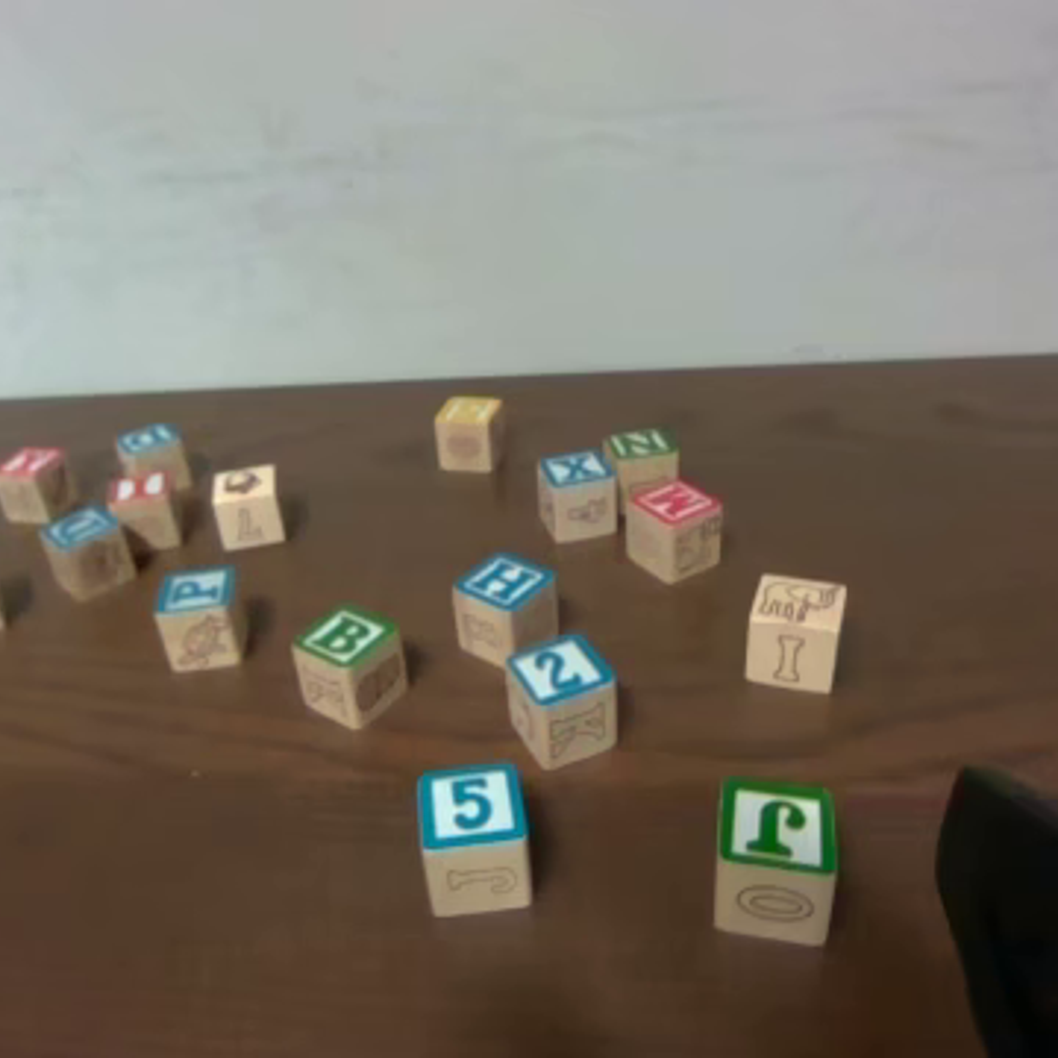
Input: From the camera's perspective, is 'to the left of the blue-edged cube at (509, 589)' a wrong description of where the small cube at (794, 615) is?
Output: yes
Input: Would pushing the blue-edged cube at (509, 589) away from the block at (777, 847) send it rightward in this image?
Output: no
Input: After a left-right mirror of this image, would the block at (777, 847) sit in the right or left half?
Output: left
